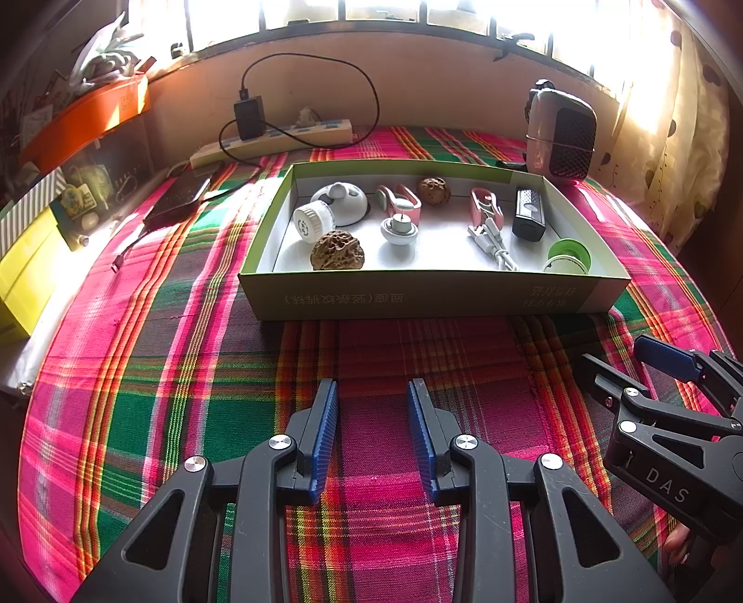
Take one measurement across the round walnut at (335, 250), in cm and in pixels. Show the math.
Physical span ≈ 2.8 cm
Edges: (312, 250), (362, 250)
Apparent span = 362 − 312 = 50 px
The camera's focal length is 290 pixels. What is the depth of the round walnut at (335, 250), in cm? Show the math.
Depth = focal length × physical span / apparent span = 290 × 2.8 / 50 = 16.2 cm
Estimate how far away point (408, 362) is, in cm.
13.9
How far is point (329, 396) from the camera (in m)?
0.106
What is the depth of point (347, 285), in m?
0.132
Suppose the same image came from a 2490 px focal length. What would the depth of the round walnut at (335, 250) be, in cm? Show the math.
Depth = focal length × physical span / apparent span = 2490 × 2.8 / 50 = 139.4 cm
